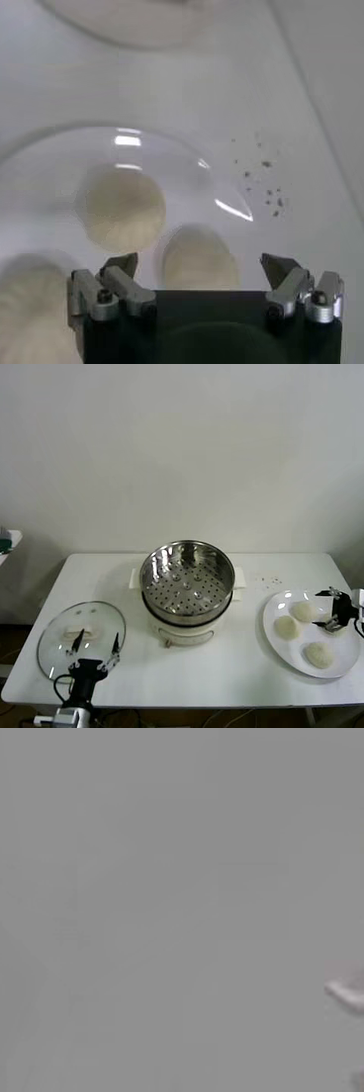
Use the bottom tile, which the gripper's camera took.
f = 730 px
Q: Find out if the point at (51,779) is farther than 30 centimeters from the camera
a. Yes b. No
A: a
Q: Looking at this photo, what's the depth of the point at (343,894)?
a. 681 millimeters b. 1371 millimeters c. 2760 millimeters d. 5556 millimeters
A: a
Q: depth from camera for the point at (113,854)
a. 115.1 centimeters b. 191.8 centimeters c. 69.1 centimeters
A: c
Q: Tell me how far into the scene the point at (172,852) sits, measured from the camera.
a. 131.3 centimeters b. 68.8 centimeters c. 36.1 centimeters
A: b
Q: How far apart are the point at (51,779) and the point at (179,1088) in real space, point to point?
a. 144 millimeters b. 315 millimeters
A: b
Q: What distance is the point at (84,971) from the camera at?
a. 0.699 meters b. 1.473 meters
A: a
